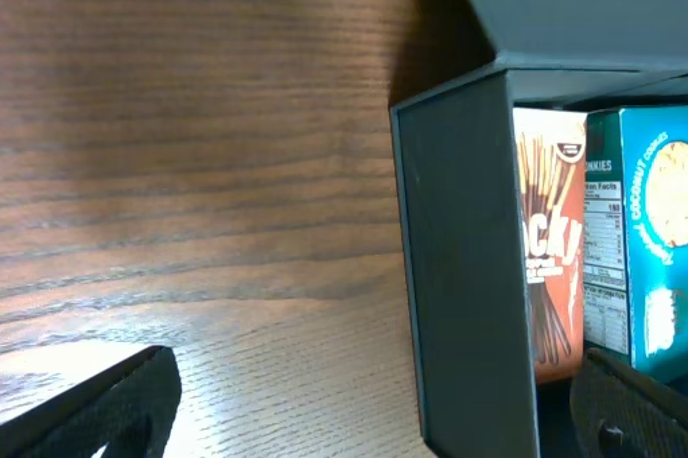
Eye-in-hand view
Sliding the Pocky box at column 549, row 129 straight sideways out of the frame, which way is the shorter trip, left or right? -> right
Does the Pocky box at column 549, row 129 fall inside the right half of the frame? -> yes
